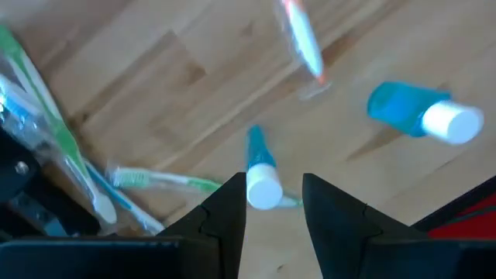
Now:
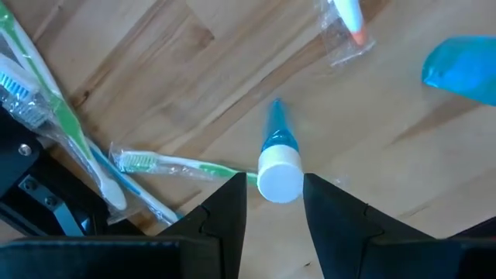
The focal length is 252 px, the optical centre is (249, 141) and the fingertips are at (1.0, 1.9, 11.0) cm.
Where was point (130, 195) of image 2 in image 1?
[121, 210]
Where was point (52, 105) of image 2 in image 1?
[52, 127]
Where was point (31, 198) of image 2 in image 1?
[22, 213]
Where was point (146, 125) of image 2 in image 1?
[140, 145]
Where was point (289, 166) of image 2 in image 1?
[274, 179]
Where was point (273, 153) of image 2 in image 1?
[259, 170]
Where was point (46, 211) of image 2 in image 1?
[35, 227]
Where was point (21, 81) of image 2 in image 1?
[26, 106]
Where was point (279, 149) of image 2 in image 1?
[263, 167]
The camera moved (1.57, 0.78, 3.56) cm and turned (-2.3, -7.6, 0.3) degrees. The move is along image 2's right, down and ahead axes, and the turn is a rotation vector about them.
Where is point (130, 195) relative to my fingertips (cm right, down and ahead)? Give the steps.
Match in image 1: (121, 210)
Lens distortion: small
With the camera's turn undone = (121, 210) rotated by (2.3, 7.6, -0.3) degrees = (162, 196)
Disparity in x = 162 - 130 = 32 px
Pixels from centre = 162 - 249 = -87 px
Depth = (focal length * move right - pixels from centre * move ahead) / disparity = (252 * 1.57 - (-87) * 3.56) / 32 = (395.64 - (-309.72)) / 32 = 705.36 / 32 = 22.0 cm
Right of the camera ≈ -10.6 cm
Down from the camera ≈ 4.8 cm
Offset = (right, down, depth) - fingertips = (-10.6, 4.8, 22.0) - (1.0, 1.9, 11.0) = (-11.6, 2.9, 11.0) cm
Between the fingers? no
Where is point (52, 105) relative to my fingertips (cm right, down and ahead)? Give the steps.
Match in image 1: (52, 127)
Lens distortion: small
With the camera's turn undone = (52, 127) rotated by (2.3, 7.6, -0.3) degrees = (101, 119)
Disparity in x = 101 - 52 = 49 px
Pixels from centre = 101 - 249 = -148 px
Depth = (focal length * move right - pixels from centre * move ahead) / disparity = (252 * 1.57 - (-148) * 3.56) / 49 = (395.64 - (-526.88)) / 49 = 922.52 / 49 = 18.8 cm
Right of the camera ≈ -15.0 cm
Down from the camera ≈ -2.7 cm
Offset = (right, down, depth) - fingertips = (-15.0, -2.7, 18.8) - (1.0, 1.9, 11.0) = (-16.0, -4.6, 7.8) cm
Between the fingers? no
